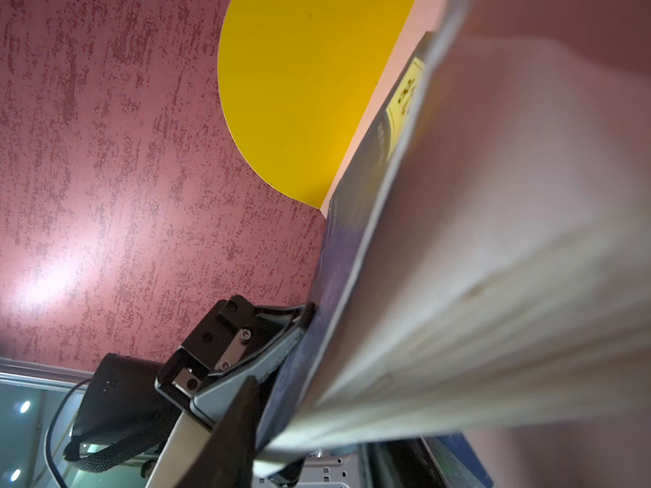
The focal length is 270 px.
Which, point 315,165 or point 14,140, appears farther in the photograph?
point 14,140

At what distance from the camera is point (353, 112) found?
0.250m

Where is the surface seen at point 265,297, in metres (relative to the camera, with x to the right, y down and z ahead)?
(-0.150, 0.123, 0.676)

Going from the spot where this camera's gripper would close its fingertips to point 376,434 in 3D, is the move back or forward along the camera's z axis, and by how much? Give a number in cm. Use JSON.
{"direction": "back", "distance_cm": 2.1}

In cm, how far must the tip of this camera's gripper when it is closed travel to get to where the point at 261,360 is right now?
4.4

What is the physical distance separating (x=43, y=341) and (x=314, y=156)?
29.86 inches

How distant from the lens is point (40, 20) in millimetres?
380

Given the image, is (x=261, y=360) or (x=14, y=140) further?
(x=14, y=140)

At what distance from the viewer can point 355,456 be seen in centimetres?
47.0

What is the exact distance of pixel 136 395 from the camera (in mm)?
192

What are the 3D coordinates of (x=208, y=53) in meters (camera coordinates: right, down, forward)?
(-0.205, -0.311, 0.457)

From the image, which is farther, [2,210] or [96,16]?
[2,210]

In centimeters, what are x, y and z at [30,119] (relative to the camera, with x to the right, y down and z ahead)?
(-50.1, -19.9, 42.1)

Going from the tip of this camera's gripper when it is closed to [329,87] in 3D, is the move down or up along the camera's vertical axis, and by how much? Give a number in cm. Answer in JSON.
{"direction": "up", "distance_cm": 17.6}

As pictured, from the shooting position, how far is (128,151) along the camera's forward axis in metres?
0.477

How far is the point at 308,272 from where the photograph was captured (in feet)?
2.228

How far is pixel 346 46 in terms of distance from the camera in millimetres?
227

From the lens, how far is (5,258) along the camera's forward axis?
492 mm

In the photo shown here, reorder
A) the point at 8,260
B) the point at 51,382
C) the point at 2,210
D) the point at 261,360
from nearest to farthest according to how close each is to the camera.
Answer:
the point at 261,360 → the point at 2,210 → the point at 8,260 → the point at 51,382

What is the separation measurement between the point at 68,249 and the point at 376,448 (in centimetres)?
69.3

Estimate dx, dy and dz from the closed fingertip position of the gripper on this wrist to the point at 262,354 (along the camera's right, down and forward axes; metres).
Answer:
(-0.022, 0.003, 0.039)

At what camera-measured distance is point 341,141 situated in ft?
0.847

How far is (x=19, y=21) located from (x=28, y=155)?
19.3 centimetres

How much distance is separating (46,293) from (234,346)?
2.128 feet

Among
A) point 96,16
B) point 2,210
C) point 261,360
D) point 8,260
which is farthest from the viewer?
point 8,260

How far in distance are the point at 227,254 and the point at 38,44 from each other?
0.448m

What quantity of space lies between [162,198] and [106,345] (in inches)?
14.92
